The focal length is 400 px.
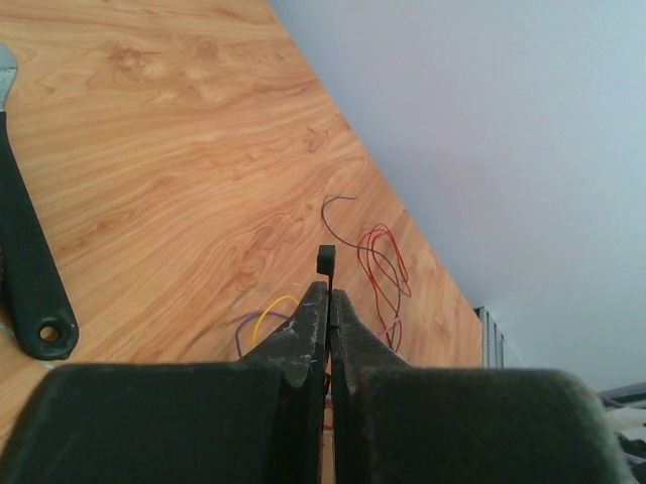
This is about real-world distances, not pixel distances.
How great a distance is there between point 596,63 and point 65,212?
67.7 cm

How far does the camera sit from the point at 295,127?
486 mm

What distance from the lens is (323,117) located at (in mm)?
570

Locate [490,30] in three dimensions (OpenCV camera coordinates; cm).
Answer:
(24.2, -32.3, 58.6)

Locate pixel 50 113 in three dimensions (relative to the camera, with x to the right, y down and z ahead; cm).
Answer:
(-16.9, -8.0, 23.7)

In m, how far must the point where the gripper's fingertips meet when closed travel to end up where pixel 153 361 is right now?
0.128

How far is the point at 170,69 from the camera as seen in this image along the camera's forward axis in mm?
345

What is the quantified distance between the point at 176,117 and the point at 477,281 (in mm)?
623

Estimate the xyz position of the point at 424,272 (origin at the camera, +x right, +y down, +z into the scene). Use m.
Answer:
(0.146, 0.042, 0.605)

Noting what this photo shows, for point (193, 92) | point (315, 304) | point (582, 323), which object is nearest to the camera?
point (315, 304)

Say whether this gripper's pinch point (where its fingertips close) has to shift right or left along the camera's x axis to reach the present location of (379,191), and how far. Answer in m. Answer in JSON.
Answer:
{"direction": "right", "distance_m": 0.077}

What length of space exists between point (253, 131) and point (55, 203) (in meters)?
0.227

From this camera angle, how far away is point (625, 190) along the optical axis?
2.005 ft

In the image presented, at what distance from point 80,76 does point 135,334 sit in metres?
0.183

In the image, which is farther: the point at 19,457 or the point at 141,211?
the point at 141,211

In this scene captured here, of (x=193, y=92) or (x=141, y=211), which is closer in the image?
(x=141, y=211)

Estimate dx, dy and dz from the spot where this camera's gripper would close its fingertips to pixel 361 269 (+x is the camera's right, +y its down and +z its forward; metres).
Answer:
(0.038, 0.009, 0.306)

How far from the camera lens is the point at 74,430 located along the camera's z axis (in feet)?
0.102

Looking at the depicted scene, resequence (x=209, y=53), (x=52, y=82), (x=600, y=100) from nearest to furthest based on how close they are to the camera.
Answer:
(x=52, y=82), (x=209, y=53), (x=600, y=100)

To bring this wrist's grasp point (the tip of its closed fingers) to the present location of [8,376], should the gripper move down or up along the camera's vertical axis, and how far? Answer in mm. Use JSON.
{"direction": "down", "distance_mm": 38}

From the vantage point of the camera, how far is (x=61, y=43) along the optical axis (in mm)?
265

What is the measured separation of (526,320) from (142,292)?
73.1cm

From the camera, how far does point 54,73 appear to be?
9.89 inches

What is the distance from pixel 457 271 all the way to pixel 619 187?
0.961 feet

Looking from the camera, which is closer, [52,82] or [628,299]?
[52,82]

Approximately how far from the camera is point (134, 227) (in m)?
0.248

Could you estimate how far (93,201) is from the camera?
9.17 inches
